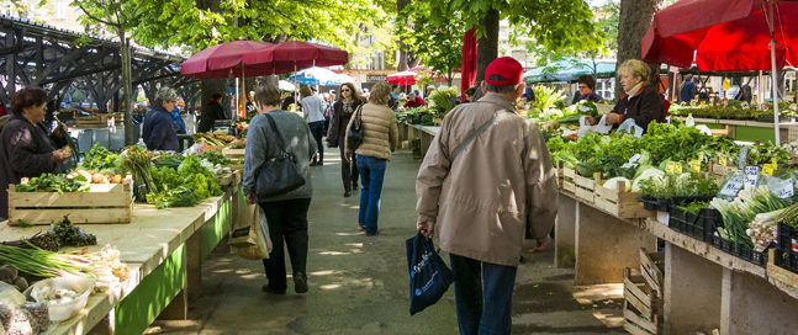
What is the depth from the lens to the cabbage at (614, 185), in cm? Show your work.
Edge pixels: (603, 183), (631, 187)
True size parallel to the image plane ≈ 19.9 cm
Apparent size = sqrt((631 - 603)^2 + (187 - 183)^2) = 28 px
Focal length ≈ 790 px
Depth = focal length * true size / apparent size = 790 * 19.9 / 28 = 561.5 cm
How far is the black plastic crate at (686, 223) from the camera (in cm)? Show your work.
Edge pixels: (670, 217), (703, 229)
True size parallel to the image plane ≈ 20.6 cm
Apparent size = sqrt((703 - 670)^2 + (229 - 217)^2) = 35 px
Depth = focal length * true size / apparent size = 790 * 20.6 / 35 = 465.0 cm
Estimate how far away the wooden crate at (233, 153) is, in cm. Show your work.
Edge pixels: (221, 152), (245, 153)
True size parallel to the image plane ≈ 27.2 cm
Apparent size = sqrt((245 - 221)^2 + (153 - 152)^2) = 24 px
Depth = focal length * true size / apparent size = 790 * 27.2 / 24 = 895.3 cm
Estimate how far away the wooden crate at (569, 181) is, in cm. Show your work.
Edge pixels: (568, 167), (569, 191)
True size parallel to the image plane ≈ 19.8 cm
Apparent size = sqrt((569 - 568)^2 + (191 - 167)^2) = 24 px
Depth = focal length * true size / apparent size = 790 * 19.8 / 24 = 651.8 cm
